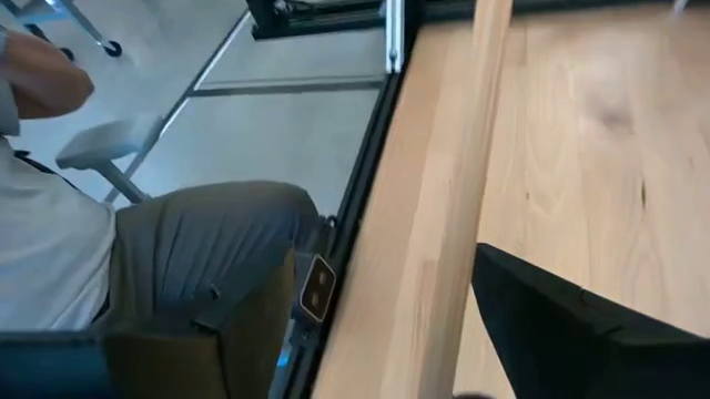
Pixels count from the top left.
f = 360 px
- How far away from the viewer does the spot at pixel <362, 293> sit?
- 12.2 in
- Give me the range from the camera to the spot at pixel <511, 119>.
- 14.9 in
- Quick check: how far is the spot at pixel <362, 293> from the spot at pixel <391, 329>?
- 1.6 in
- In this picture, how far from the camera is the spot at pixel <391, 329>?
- 11.2 in
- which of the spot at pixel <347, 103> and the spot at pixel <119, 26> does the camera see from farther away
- the spot at pixel <119, 26>
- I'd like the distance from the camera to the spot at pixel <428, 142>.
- 15.4 in
